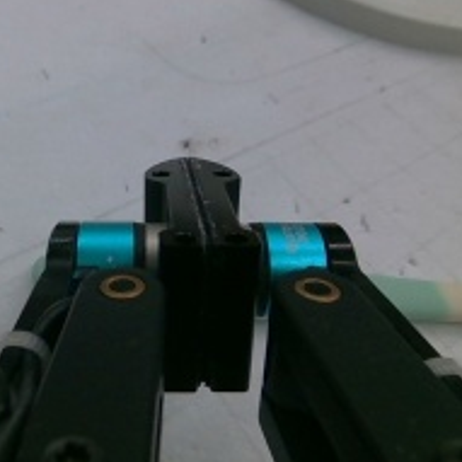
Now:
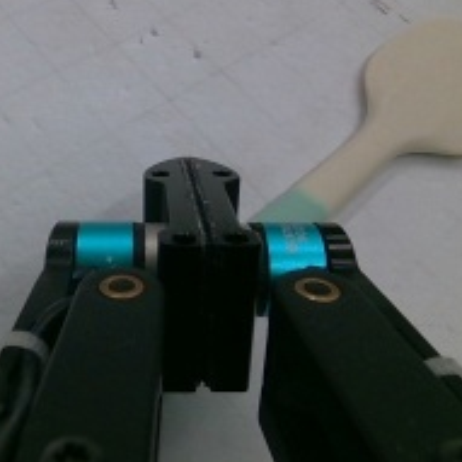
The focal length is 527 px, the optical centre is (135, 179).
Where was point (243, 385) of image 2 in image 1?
on the gripper
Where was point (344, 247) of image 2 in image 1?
on the gripper
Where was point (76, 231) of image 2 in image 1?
on the gripper
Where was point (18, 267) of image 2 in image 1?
out of view
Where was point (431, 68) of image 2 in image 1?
out of view
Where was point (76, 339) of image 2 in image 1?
on the gripper
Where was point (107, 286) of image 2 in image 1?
on the gripper
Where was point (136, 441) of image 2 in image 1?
on the gripper
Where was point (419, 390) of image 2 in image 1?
on the gripper
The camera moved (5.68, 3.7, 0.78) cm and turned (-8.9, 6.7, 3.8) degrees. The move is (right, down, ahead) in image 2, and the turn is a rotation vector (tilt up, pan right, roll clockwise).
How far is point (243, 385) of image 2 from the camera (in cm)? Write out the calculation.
In image 1: it moves with the camera, so can't triangulate
Estimated depth ≈ 8.1 cm
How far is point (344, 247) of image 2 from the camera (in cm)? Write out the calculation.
In image 1: it moves with the camera, so can't triangulate
Estimated depth ≈ 8.2 cm
